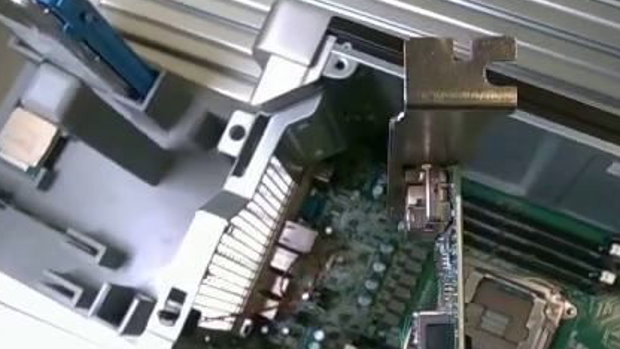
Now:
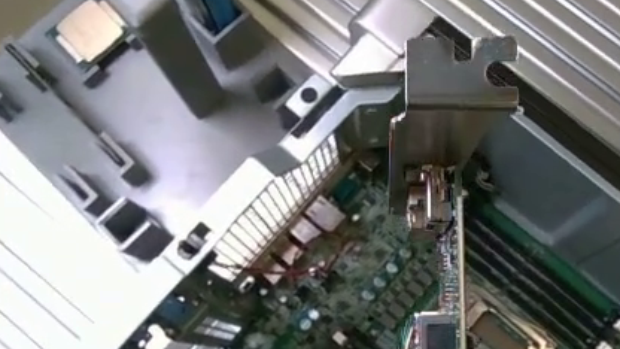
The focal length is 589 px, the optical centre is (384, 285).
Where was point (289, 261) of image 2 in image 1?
[279, 293]
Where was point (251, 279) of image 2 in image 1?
[248, 322]
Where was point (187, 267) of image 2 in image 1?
[173, 334]
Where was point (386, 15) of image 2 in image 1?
[285, 31]
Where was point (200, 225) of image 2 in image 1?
[173, 290]
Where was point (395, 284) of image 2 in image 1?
[388, 281]
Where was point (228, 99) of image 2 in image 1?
[175, 157]
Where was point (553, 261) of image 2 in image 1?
[532, 210]
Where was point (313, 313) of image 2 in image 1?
[319, 334]
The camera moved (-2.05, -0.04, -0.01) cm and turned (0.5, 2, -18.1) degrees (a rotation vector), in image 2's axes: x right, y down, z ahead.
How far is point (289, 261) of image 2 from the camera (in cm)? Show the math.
Match in image 1: (279, 293)
Lens distortion: small
Corrected for the turn = (279, 293) rotated by (-0.5, -2, 18.1) degrees = (260, 262)
Parallax in x = 260 - 289 = -29 px
Pixels from centre = 260 - 384 = -124 px
Depth = (focal length * move right - pixels from centre * move ahead) / parallax = (589 * (-2.05) - (-124) * (-0.01)) / (-29) = (-1207.45 - 1.24) / (-29) = -1208.69 / (-29) = 41.7 cm
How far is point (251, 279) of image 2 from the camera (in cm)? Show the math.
Match in image 1: (248, 322)
Lens distortion: small
Corrected for the turn = (248, 322) rotated by (-0.5, -2, 18.1) degrees = (221, 280)
Parallax in x = 221 - 251 = -30 px
Pixels from centre = 221 - 384 = -163 px
Depth = (focal length * move right - pixels from centre * move ahead) / parallax = (589 * (-2.05) - (-163) * (-0.01)) / (-30) = (-1207.45 - 1.63) / (-30) = -1209.08 / (-30) = 40.3 cm
